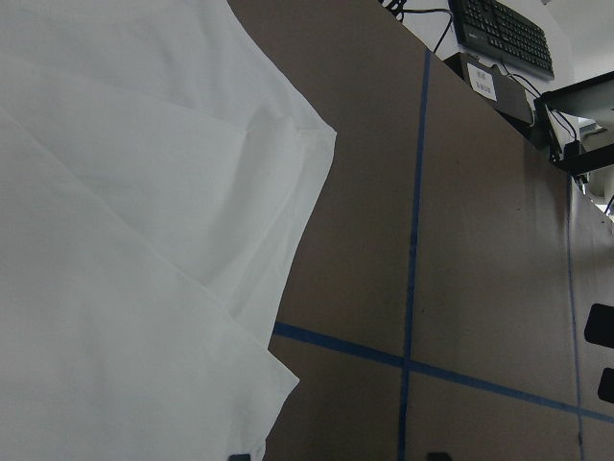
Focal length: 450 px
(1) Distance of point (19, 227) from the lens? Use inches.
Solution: 9.6 in
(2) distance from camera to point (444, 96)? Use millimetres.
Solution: 582 mm
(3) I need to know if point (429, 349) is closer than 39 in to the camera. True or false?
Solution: True
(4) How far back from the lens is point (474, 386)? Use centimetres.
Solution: 49.6 cm
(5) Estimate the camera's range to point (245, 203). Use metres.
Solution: 0.345 m
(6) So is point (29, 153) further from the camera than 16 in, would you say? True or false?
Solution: False
